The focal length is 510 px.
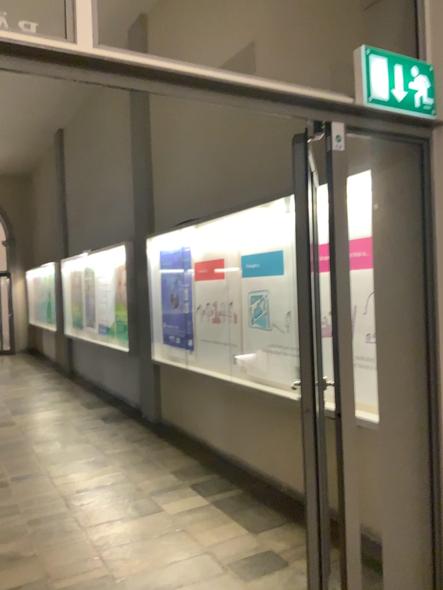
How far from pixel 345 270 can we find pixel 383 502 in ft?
3.89

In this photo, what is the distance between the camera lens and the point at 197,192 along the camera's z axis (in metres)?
4.90

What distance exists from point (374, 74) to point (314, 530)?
1.61 meters

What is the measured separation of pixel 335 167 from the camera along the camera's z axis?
1.78m

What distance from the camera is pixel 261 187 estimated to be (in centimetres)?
398

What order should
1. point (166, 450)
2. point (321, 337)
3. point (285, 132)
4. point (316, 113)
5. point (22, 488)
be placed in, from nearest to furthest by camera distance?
point (316, 113) < point (321, 337) < point (285, 132) < point (22, 488) < point (166, 450)

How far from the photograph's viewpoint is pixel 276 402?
389 centimetres

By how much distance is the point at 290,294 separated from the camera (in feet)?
12.1

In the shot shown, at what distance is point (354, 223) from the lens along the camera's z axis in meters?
2.92

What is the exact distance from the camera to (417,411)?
2.07 meters

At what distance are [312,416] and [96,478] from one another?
9.67 ft

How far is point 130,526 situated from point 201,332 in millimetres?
1969

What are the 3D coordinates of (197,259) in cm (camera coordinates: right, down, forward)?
(-23, -35, 496)

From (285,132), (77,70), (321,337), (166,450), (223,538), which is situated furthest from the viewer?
(166,450)

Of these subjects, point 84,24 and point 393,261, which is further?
point 393,261

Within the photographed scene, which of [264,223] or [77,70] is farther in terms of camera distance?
[264,223]

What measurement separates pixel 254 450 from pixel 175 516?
967 mm

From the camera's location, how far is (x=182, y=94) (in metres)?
1.47

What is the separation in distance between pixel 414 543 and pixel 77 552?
1973mm

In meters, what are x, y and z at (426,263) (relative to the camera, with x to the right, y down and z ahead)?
(0.80, -0.12, 1.98)

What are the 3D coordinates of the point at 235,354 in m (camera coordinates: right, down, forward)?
(0.12, 0.51, 4.41)

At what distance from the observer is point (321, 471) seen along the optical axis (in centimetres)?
183

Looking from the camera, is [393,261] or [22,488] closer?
[393,261]
